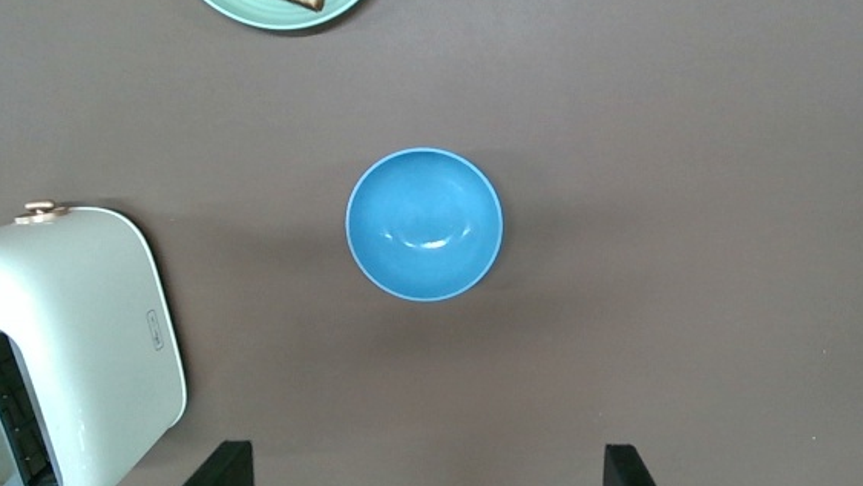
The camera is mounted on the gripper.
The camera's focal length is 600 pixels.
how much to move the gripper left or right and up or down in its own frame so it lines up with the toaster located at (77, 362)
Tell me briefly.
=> Shift 27.7 centimetres left and 5.7 centimetres down.
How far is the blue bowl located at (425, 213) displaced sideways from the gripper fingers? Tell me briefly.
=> Around 3.1 centimetres left.
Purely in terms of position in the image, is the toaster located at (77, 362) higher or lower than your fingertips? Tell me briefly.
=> The toaster located at (77, 362) is higher in the image.
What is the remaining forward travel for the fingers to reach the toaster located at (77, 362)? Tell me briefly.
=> 26.3 centimetres from the fingertips.
